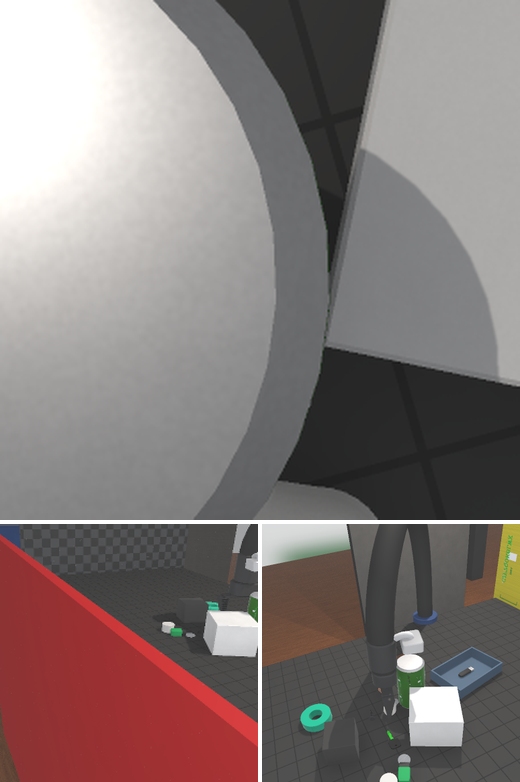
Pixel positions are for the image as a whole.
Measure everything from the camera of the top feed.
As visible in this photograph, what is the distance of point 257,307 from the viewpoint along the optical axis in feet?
0.195

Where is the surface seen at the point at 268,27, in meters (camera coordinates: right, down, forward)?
(0.002, -0.053, 0.183)

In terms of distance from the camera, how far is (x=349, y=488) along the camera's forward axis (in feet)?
0.588

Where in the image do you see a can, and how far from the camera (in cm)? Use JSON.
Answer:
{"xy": [1, 275], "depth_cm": 6.1}

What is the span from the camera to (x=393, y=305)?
105 mm

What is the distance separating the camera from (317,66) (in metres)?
0.182

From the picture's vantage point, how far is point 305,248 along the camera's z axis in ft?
0.202

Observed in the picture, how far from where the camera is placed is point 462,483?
177 millimetres

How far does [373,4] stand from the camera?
7.12 inches

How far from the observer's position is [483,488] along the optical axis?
0.177 meters

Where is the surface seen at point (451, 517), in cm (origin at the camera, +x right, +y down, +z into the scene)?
(4.3, 5.8, 17.7)
